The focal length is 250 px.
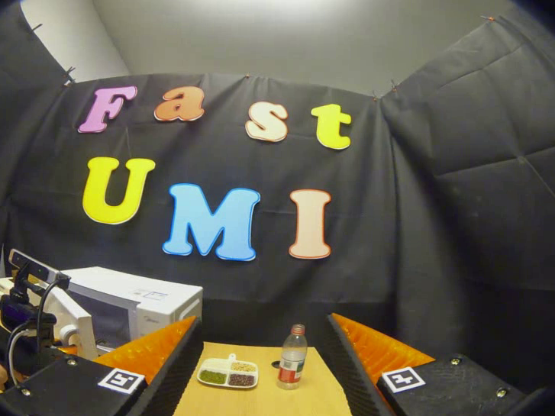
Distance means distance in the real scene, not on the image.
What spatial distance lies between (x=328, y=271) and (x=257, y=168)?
0.52 m

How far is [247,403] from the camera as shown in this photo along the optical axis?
1.198ft

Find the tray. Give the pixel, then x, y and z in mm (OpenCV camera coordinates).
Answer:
(228, 375), at (-116, 475, 472)

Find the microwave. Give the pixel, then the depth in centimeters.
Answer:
(140, 300), 43.9 centimeters

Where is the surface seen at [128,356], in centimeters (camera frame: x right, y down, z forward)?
(-6.8, 7.8, 7.8)

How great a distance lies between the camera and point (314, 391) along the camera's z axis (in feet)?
1.43

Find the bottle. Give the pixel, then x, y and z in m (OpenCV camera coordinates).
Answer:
[292, 358], at (0.039, 0.377, 0.448)

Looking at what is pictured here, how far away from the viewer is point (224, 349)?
2.091 feet

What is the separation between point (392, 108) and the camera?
94.8 cm

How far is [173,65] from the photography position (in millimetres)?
2074

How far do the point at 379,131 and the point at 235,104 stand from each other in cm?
66.7

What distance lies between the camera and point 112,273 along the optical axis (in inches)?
24.82

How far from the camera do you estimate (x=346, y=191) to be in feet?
3.10

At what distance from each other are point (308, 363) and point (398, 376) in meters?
0.70

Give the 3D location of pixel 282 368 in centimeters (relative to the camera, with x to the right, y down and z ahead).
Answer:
(1.8, 41.5, 45.0)

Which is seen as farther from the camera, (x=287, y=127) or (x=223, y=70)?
(x=223, y=70)

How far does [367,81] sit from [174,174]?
7.428 feet

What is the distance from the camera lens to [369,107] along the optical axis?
3.535ft

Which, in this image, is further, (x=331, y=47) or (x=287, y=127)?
(x=331, y=47)

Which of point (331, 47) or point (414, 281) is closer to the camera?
point (414, 281)
